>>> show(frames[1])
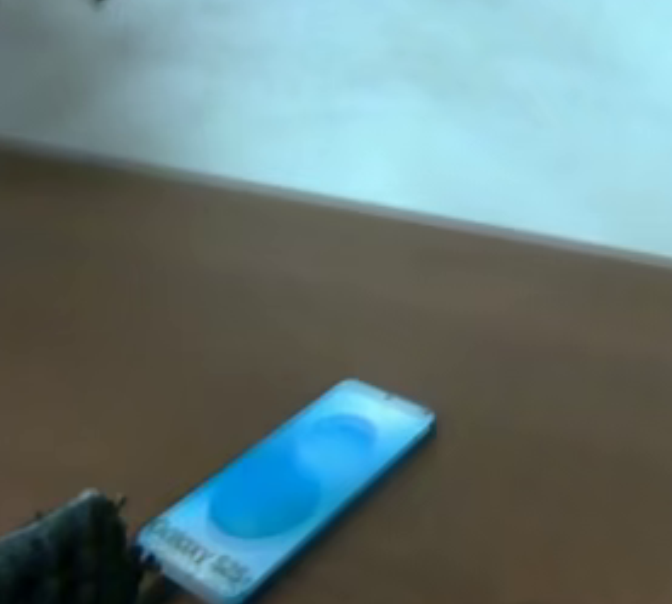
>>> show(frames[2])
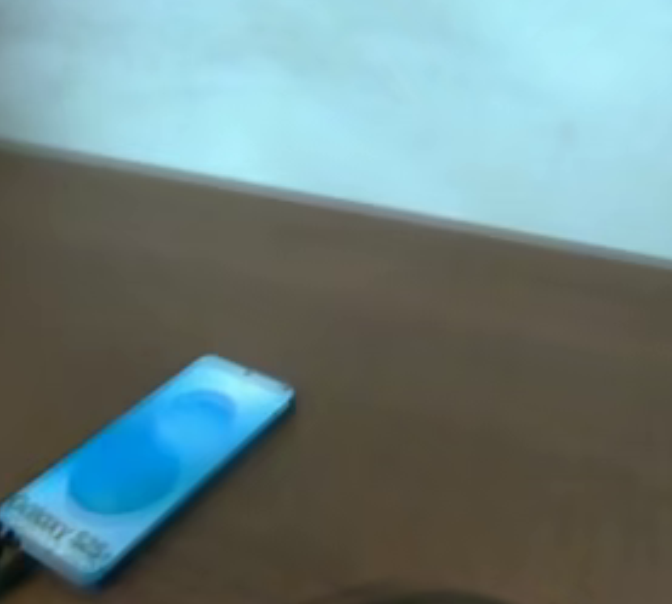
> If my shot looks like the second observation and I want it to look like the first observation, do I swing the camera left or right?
left
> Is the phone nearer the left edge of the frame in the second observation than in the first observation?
yes
